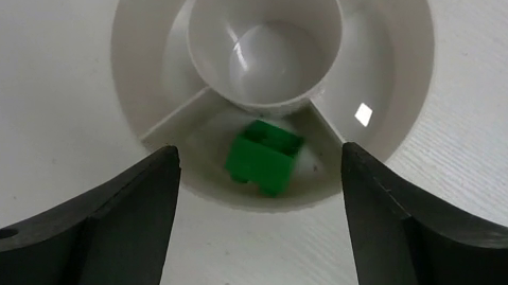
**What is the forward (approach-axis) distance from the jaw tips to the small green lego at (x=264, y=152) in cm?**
~3.2 centimetres

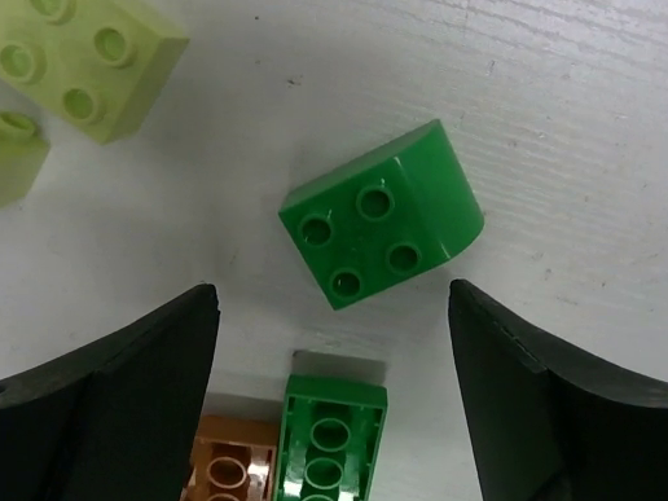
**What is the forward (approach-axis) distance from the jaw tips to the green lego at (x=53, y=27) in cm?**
~2.7 centimetres

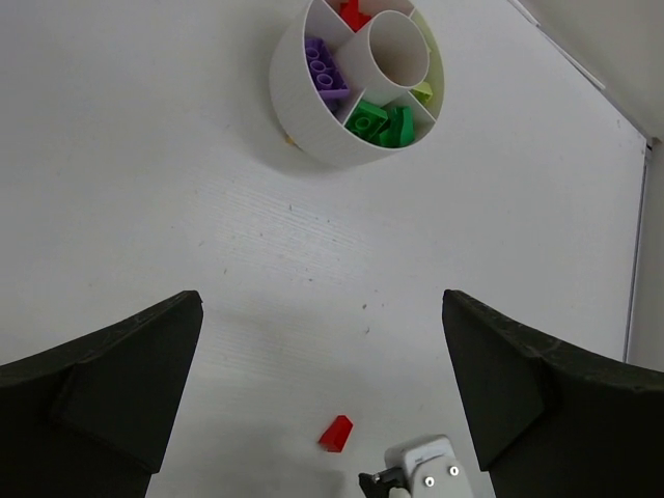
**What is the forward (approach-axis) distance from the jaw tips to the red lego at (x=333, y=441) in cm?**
~2.4 centimetres

